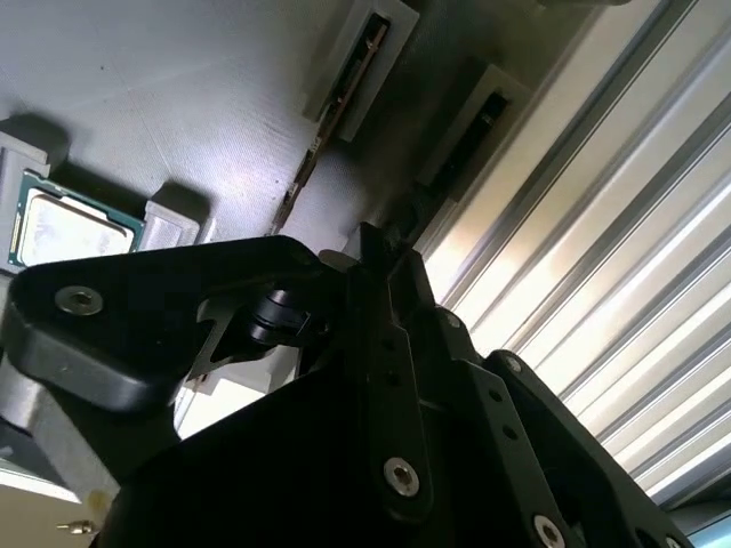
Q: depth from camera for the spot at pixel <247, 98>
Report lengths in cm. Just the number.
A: 13.6
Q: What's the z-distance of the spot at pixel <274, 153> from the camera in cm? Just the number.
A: 14.5
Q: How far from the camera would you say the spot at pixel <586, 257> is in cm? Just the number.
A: 17.5
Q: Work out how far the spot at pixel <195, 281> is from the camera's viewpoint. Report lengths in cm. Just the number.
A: 8.7
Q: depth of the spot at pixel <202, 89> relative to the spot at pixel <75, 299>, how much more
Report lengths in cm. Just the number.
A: 6.4
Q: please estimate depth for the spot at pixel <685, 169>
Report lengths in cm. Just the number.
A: 15.8
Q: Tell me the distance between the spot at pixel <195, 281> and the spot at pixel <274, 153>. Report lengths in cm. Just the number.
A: 7.1
